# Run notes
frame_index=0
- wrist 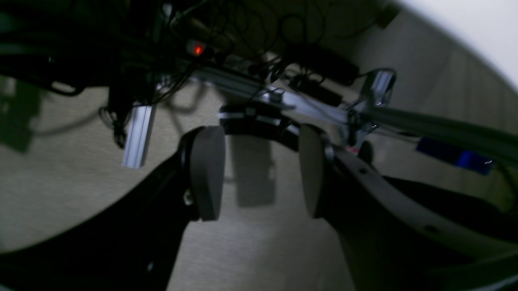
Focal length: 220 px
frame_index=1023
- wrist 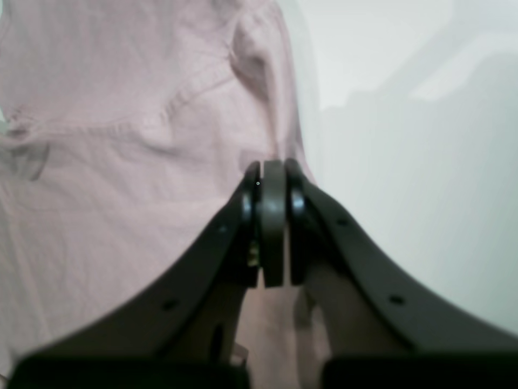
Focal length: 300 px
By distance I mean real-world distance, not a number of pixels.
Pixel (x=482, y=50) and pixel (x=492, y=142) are 3 cm apart.
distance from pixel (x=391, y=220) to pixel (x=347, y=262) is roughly 7 cm
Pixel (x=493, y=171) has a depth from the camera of 10 cm.
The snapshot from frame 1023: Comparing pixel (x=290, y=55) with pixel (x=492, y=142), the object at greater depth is pixel (x=290, y=55).
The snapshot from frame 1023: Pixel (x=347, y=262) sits 7 cm from the camera.
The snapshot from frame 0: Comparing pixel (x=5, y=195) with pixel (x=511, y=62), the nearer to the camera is pixel (x=511, y=62).
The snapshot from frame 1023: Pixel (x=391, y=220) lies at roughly 12 cm from the camera.
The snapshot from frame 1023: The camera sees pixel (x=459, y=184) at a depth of 11 cm.
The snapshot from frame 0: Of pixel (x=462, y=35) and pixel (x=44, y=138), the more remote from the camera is pixel (x=44, y=138).
